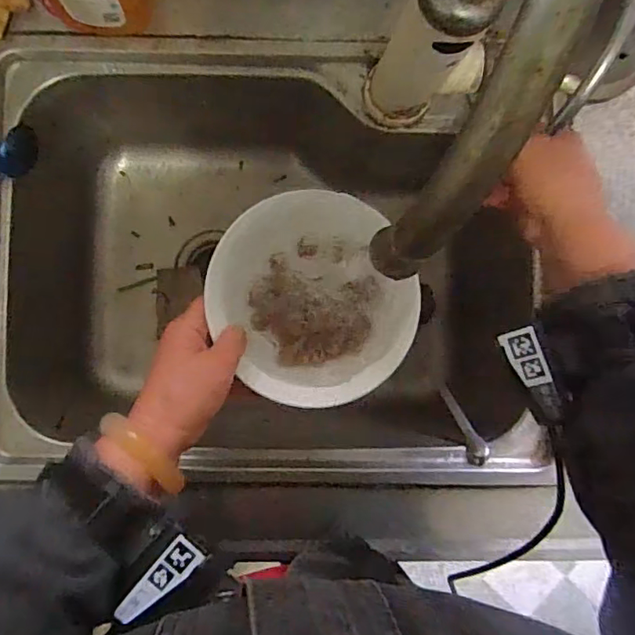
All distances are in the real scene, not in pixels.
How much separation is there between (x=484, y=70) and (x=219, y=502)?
1.531 ft

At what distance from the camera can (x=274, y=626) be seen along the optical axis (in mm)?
225

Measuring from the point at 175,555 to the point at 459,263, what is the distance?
501 millimetres

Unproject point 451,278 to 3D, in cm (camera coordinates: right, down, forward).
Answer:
(17.5, -5.3, 71.6)

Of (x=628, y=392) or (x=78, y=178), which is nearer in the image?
(x=628, y=392)

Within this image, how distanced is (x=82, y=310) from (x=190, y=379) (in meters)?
0.40

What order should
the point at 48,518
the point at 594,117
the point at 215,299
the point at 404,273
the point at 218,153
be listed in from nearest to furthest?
1. the point at 404,273
2. the point at 48,518
3. the point at 215,299
4. the point at 594,117
5. the point at 218,153

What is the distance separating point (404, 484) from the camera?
54.0 centimetres

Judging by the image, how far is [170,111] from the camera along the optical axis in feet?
2.25

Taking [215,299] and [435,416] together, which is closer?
[215,299]

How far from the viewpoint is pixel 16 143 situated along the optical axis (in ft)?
1.56

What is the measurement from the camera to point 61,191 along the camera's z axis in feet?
2.12

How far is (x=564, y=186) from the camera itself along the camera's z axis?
1.269ft

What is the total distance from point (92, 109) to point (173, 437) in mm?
479

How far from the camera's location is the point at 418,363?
28.72 inches

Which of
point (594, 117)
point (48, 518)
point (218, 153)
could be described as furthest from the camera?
point (218, 153)

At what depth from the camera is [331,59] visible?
519mm

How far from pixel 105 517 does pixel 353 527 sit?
0.27 m

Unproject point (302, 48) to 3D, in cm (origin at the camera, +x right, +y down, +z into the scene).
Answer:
(-1.5, -26.9, 51.6)

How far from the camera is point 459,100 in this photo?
534 mm

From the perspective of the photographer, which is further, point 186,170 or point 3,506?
point 186,170

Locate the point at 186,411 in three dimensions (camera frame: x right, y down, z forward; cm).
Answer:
(-9.1, 6.5, 36.7)

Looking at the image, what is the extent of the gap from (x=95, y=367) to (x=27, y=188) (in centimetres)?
24.5
